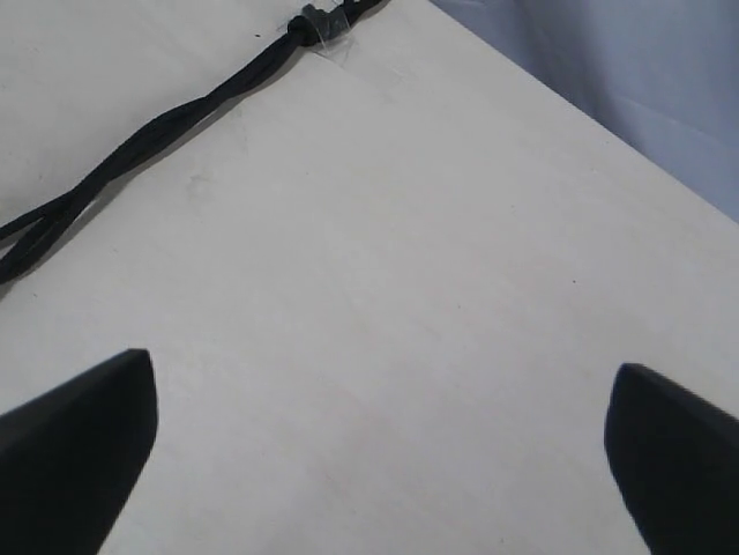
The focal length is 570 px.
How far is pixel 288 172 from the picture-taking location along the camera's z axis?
39.7 cm

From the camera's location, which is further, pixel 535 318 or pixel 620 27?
pixel 620 27

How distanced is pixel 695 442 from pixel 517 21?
0.832 meters

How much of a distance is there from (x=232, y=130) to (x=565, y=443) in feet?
0.993

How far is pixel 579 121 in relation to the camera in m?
0.495

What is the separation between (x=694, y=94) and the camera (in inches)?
29.06

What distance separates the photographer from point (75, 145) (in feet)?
1.198

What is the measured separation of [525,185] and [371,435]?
23.1 centimetres

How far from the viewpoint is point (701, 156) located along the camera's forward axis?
2.536 ft

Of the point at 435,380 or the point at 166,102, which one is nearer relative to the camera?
the point at 435,380

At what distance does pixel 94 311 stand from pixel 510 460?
0.259m

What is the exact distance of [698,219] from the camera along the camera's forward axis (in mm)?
478

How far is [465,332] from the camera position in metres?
0.376

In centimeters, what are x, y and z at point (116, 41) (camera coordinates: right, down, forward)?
(-18.0, -15.2, 40.9)

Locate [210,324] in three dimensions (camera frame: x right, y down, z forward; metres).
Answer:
(-0.093, 0.041, 0.336)

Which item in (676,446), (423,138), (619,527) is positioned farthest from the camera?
(423,138)

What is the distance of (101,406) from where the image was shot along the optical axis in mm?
98

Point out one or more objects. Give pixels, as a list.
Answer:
- cord [151,133]
